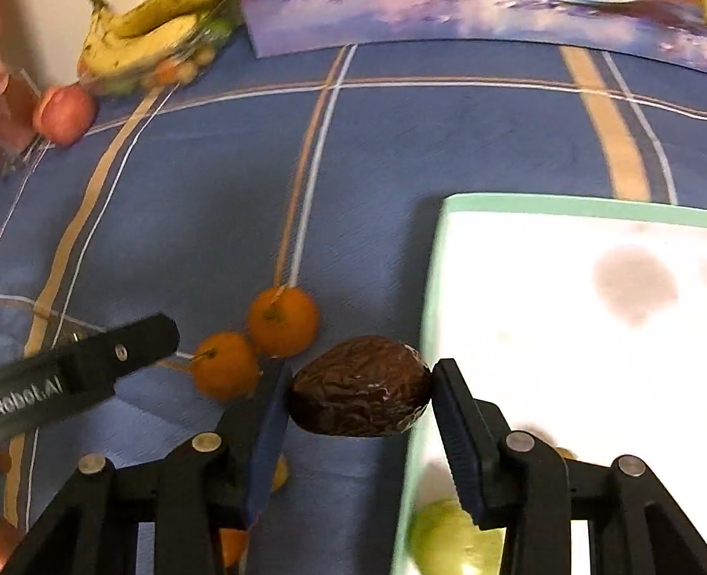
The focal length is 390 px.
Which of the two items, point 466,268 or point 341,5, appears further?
point 341,5

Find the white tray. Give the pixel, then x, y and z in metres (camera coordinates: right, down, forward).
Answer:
(614,207), at (0.136, -0.040, 0.168)

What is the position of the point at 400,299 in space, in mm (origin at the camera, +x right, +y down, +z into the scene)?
(25, 6, 202)

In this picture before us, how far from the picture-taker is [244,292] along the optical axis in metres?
0.22

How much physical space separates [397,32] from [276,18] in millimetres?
114

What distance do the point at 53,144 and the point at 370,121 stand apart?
17.67 inches

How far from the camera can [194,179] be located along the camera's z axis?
27.2cm

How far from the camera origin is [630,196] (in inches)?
7.33

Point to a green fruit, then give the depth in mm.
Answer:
(455, 551), 117 mm

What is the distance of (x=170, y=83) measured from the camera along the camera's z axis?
1.151 feet

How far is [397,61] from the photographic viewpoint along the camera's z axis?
0.927 feet

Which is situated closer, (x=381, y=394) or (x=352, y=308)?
(x=381, y=394)

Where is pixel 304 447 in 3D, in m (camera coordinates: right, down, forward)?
(-0.024, 0.079, 0.181)

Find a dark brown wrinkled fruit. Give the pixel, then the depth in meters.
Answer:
[360,386], 0.106 meters

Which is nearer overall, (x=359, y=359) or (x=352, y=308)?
(x=359, y=359)

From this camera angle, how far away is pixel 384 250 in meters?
0.21

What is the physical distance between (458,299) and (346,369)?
0.10 metres

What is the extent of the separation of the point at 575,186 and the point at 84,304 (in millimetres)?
351

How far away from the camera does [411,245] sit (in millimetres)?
212

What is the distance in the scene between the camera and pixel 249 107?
29.4cm
